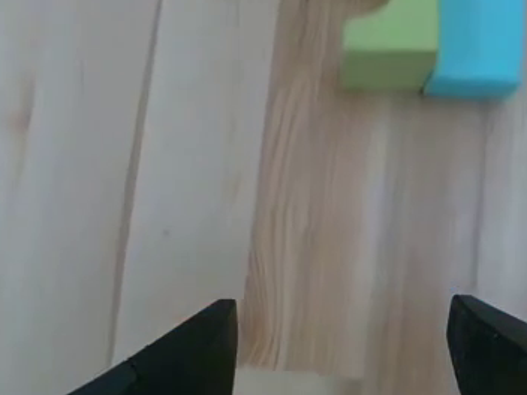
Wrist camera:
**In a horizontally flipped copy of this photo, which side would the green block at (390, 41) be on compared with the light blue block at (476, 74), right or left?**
right

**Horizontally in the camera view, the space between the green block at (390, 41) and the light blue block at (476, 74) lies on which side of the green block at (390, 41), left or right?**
right

